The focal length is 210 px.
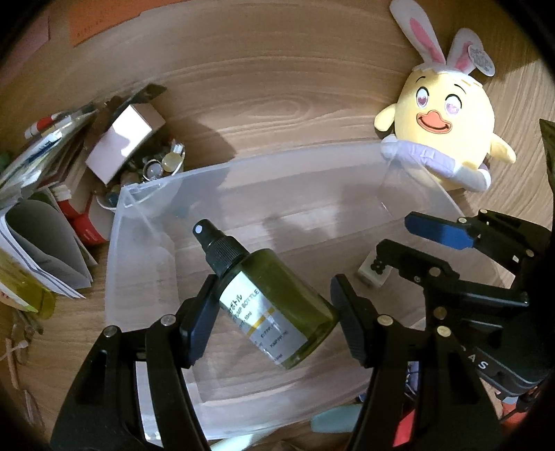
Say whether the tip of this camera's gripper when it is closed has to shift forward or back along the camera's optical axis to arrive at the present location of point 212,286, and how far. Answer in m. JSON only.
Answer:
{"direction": "back", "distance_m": 0.033}

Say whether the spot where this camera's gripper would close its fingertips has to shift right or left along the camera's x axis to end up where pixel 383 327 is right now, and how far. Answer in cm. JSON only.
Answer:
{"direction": "right", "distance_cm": 4.1}

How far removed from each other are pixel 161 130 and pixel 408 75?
0.363 meters

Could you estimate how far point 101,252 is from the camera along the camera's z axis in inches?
7.17

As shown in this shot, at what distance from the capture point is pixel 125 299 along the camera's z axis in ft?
0.309

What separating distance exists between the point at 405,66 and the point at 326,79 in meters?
0.144

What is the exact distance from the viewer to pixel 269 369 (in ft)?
0.433

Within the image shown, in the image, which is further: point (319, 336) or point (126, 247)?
point (126, 247)

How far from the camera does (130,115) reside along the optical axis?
0.130m

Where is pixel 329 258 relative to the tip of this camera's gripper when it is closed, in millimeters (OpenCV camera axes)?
(48, -3, 59)

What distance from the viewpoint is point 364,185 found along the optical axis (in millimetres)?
219

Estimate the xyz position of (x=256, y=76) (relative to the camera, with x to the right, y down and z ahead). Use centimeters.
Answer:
(-2.4, -16.8, 20.0)

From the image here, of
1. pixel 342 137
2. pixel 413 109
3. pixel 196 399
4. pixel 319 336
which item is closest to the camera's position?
pixel 319 336

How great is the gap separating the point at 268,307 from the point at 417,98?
0.290 metres

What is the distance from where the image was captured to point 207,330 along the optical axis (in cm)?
8.3

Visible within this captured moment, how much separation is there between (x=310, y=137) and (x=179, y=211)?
0.214 metres

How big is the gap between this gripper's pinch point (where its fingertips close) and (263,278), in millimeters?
42

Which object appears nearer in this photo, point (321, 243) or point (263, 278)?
point (263, 278)

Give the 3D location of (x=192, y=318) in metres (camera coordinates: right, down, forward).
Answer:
(-0.035, 0.039, 0.076)

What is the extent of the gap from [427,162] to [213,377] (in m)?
0.294

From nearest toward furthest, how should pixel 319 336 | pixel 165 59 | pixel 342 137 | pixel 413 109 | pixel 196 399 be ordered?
1. pixel 319 336
2. pixel 196 399
3. pixel 165 59
4. pixel 413 109
5. pixel 342 137

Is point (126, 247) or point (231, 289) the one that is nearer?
point (231, 289)

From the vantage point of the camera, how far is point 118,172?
160 mm

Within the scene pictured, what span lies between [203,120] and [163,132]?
0.050m

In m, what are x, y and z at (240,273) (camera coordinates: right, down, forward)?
(-0.016, 0.022, 0.092)

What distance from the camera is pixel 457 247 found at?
4.39 inches

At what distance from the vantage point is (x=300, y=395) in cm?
11.9
